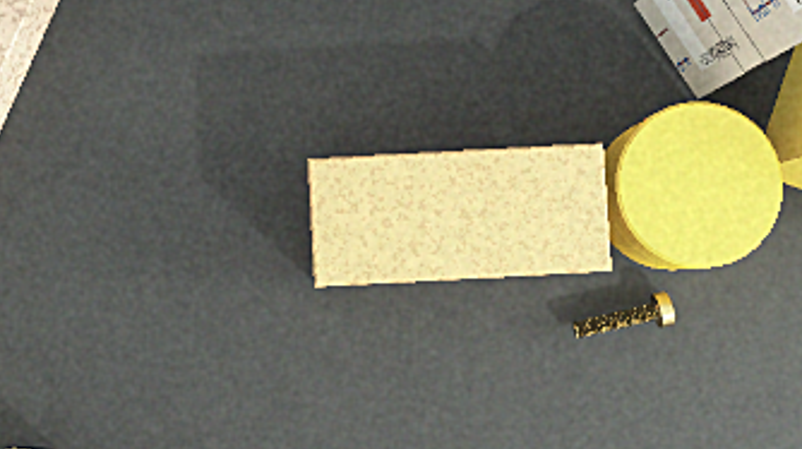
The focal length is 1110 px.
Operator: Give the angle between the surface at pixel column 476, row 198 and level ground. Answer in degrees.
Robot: 0 deg
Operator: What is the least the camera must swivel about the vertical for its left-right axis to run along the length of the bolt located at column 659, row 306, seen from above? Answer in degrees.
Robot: 13 deg
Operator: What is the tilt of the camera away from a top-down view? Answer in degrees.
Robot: 4 deg
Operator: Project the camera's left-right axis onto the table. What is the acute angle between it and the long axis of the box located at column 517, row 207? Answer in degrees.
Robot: 3 deg
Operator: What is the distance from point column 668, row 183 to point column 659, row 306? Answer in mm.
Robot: 45 mm
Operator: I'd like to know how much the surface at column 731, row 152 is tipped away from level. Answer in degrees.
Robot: 0 deg
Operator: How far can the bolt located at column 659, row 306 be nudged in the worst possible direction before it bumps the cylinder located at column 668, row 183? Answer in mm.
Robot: 7 mm
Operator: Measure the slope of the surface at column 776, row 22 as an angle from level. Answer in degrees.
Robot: 90 deg
